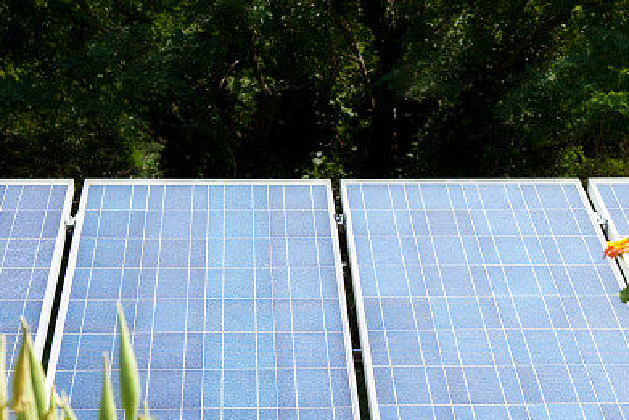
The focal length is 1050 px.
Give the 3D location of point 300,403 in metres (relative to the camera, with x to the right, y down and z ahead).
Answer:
(-0.08, 1.10, 5.90)

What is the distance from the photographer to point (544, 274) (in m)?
7.07

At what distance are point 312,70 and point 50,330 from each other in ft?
46.3

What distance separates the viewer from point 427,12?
823 inches

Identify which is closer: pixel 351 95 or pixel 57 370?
pixel 57 370

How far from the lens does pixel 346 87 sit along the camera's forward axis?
22.3 meters

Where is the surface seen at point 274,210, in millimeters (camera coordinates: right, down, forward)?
(-296, 3, 7826)

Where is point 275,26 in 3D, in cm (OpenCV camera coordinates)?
(-69, -334, 1957)

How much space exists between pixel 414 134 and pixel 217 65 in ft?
13.6

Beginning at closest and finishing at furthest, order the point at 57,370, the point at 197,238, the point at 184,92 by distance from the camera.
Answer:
the point at 57,370 → the point at 197,238 → the point at 184,92

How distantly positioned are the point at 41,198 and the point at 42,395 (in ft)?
18.4

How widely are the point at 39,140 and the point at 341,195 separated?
1428cm

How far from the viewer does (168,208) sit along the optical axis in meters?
7.86

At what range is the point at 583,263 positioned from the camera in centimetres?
719

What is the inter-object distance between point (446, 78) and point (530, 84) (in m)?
1.80

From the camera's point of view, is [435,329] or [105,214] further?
[105,214]

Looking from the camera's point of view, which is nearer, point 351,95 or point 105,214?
point 105,214

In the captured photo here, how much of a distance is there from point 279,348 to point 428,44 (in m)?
14.4

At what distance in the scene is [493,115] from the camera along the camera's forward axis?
19656 mm

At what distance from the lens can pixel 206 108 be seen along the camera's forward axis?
68.7 feet

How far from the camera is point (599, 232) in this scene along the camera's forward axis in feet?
24.7

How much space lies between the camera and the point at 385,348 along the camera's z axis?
20.7ft

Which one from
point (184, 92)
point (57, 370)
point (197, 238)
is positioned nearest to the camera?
point (57, 370)
